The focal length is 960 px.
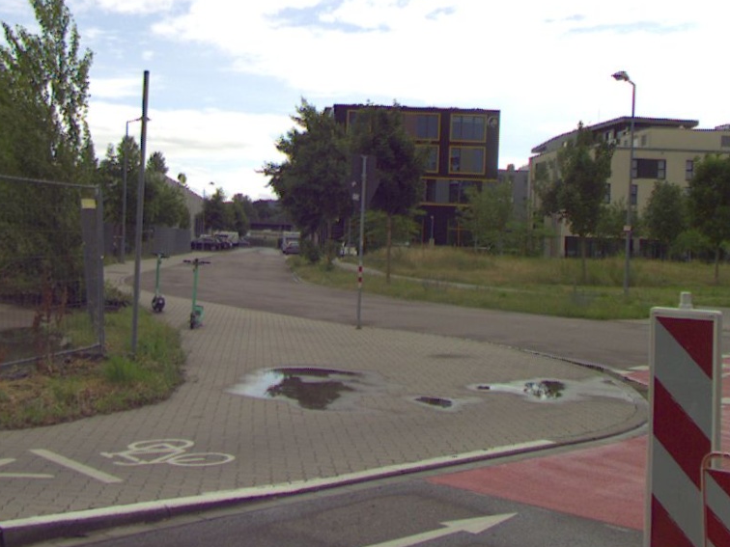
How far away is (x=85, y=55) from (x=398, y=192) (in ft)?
55.2

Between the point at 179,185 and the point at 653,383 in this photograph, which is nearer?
the point at 653,383

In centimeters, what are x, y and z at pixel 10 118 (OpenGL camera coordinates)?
(-649, 274, -1677)

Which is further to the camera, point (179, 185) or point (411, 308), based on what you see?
point (179, 185)

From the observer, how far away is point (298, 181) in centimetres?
4393

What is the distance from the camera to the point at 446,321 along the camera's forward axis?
68.5ft

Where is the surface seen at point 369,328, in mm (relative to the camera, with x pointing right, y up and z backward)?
(30, -1003, -18468)

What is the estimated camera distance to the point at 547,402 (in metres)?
10.5

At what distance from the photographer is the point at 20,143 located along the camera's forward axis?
56.4ft

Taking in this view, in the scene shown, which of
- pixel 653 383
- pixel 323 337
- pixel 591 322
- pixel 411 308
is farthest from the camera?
pixel 411 308

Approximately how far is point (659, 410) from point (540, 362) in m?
3.90

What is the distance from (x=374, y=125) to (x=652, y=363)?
68.7 ft

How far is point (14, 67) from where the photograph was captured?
1734 cm

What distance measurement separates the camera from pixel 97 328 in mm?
13015

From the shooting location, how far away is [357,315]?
2134cm

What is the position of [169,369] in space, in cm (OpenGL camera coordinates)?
(-213, -101, -1025)

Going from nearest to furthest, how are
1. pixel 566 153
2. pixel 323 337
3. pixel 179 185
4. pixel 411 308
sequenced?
pixel 323 337, pixel 411 308, pixel 566 153, pixel 179 185

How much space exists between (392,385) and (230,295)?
1537cm

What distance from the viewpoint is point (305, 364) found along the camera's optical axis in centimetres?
1231

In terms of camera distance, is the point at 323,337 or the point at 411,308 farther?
the point at 411,308

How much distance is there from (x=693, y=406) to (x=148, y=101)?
21.9ft

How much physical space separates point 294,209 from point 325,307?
98.8ft

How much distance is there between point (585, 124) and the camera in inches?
1732
